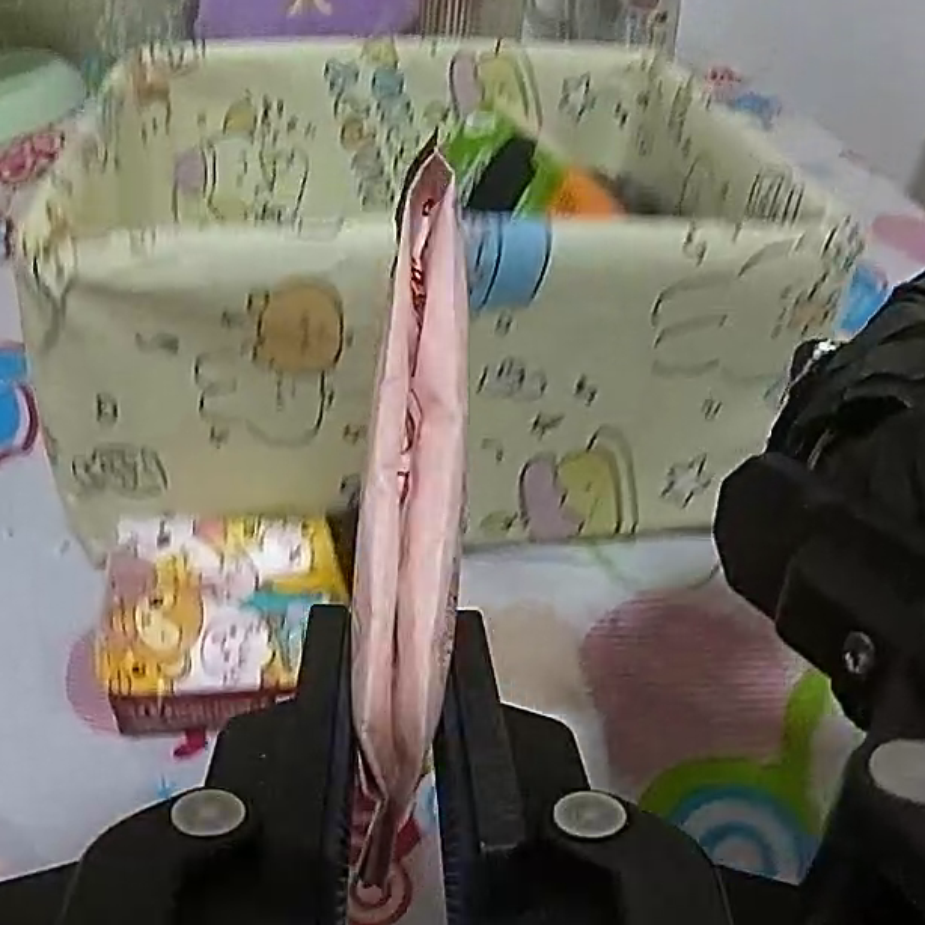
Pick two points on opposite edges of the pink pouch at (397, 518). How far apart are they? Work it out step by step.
Actual size ≈ 1.1 cm
Edges: (358, 515), (461, 523)
Size in the image = √((461 − 358)² + (523 − 515)²) = 103 px
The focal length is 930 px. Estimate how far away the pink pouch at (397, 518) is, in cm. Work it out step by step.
Depth = focal length × actual size ÷ size in the image = 930 × 1.1 ÷ 103 = 9.9 cm
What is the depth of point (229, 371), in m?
0.198
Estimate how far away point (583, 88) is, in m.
0.316
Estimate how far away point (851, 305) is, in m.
0.364
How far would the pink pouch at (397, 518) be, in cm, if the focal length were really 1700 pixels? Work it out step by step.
Depth = focal length × actual size ÷ size in the image = 1700 × 1.1 ÷ 103 = 18.2 cm
